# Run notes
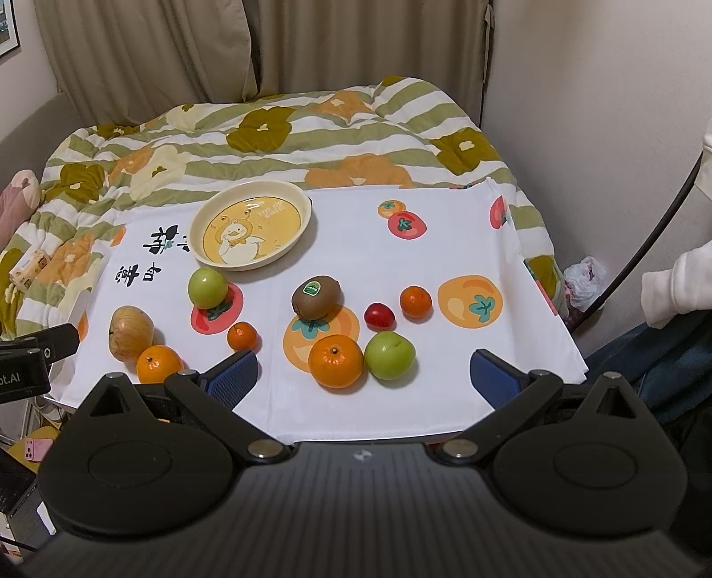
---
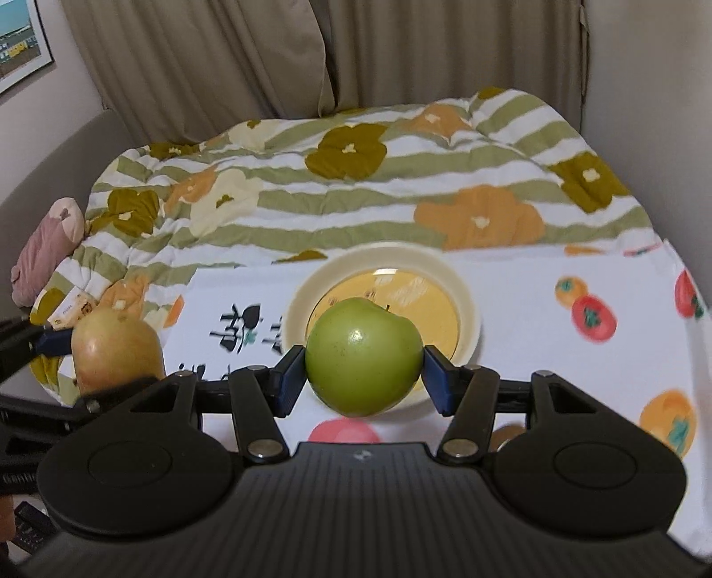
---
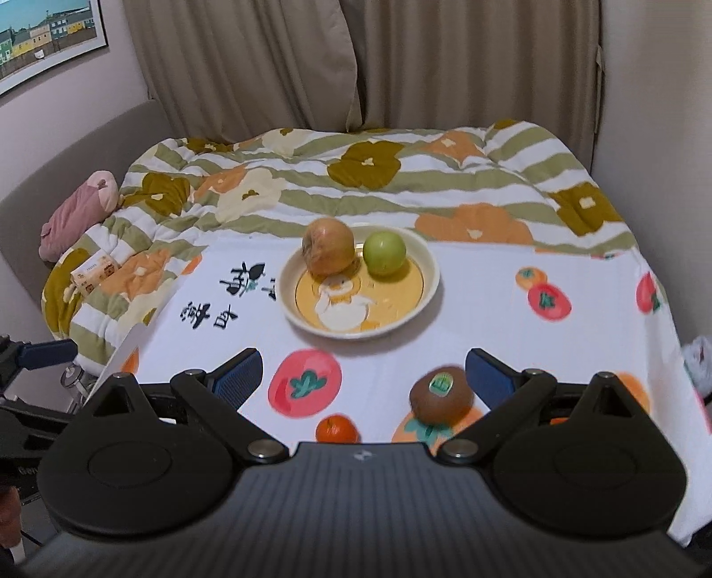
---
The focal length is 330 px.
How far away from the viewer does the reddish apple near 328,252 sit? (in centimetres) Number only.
40.1

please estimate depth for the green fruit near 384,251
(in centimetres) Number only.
40.7

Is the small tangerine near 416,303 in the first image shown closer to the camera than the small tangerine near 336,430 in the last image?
No

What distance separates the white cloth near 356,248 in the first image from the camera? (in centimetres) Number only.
48.6

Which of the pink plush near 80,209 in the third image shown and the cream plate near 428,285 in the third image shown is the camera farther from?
pink plush

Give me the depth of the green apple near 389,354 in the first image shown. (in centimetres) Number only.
33.3

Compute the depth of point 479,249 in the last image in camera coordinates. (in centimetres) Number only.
46.2

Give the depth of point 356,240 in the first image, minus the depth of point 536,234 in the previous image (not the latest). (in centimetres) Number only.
-13.6

